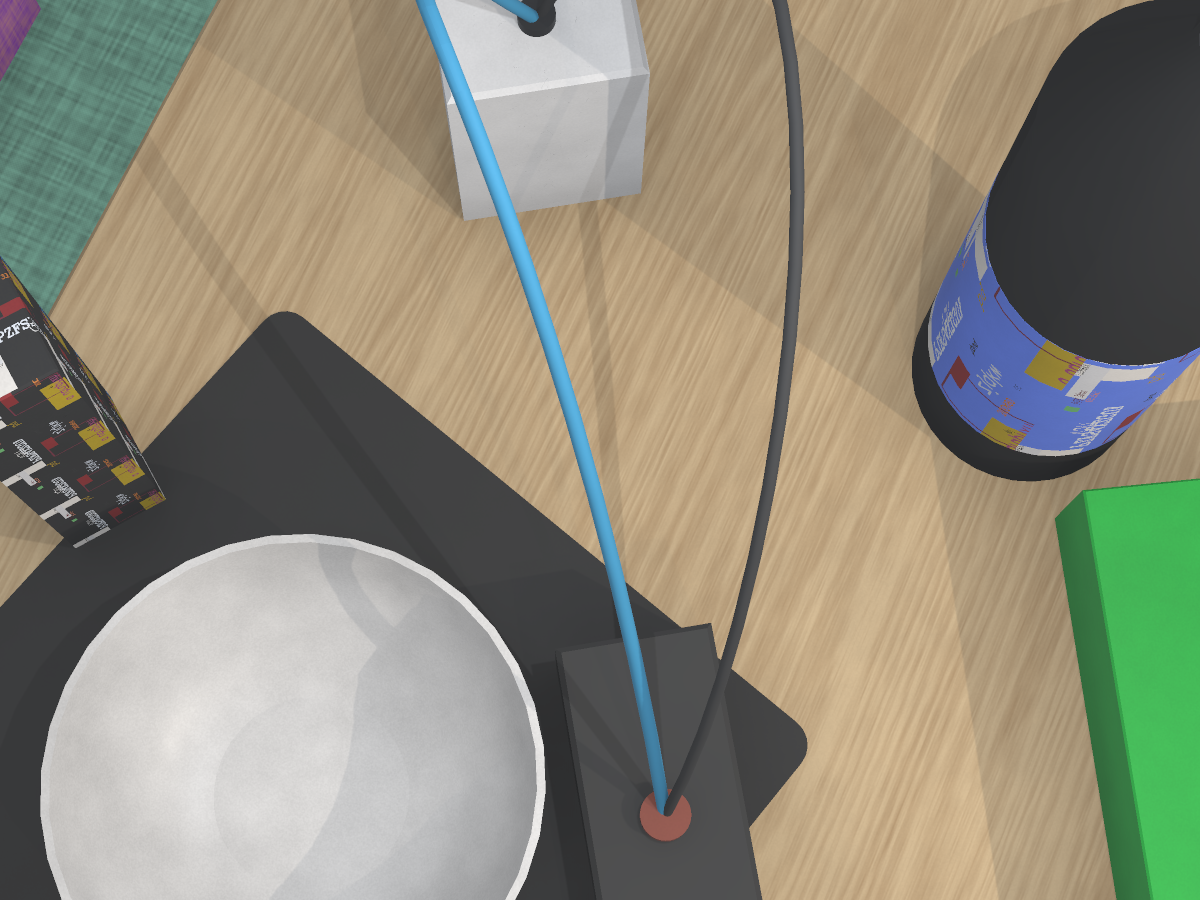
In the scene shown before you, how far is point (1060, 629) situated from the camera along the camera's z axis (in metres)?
0.803

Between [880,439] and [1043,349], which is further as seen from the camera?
[880,439]

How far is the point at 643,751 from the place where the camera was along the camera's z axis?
0.747 metres

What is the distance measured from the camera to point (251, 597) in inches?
30.44

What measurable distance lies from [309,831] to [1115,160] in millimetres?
386

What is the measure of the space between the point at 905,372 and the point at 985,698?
130 millimetres

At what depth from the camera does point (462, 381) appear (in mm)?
826

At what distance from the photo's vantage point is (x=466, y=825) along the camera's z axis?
768mm

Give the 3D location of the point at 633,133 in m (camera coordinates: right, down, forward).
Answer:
(0.012, -0.117, 0.783)

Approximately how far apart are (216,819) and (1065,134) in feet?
1.305

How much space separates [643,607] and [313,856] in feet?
0.502

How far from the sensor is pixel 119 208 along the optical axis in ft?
2.763

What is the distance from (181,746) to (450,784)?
100 mm

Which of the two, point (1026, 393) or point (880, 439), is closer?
point (1026, 393)

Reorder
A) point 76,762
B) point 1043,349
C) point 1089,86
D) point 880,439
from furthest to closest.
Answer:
point 880,439
point 76,762
point 1043,349
point 1089,86

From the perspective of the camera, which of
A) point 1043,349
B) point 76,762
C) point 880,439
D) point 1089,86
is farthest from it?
point 880,439

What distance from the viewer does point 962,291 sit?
720mm

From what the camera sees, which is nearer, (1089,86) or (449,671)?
(1089,86)

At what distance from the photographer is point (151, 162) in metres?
0.847

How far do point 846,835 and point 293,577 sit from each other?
225mm

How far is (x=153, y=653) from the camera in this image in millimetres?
766

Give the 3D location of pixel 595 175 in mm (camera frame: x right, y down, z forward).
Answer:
(-2, -106, 817)

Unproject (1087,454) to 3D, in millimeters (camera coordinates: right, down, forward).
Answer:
(181, 2, 788)
